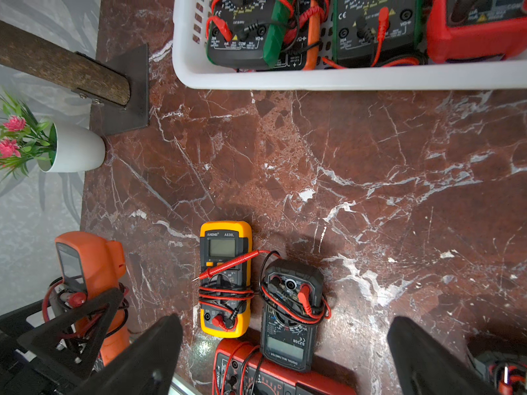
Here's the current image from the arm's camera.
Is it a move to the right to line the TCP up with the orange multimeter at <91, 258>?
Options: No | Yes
No
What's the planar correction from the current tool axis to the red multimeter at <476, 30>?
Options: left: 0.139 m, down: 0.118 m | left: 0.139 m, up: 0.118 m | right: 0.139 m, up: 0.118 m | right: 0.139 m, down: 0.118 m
right: 0.139 m, up: 0.118 m
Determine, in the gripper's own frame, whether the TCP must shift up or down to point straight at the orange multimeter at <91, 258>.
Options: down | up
down
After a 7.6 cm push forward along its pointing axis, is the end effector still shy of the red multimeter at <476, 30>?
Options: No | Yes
Yes
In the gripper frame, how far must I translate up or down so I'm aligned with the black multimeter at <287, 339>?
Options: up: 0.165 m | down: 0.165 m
down: 0.165 m
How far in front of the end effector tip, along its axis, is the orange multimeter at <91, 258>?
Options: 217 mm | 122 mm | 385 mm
122 mm
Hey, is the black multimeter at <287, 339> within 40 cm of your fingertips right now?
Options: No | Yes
Yes
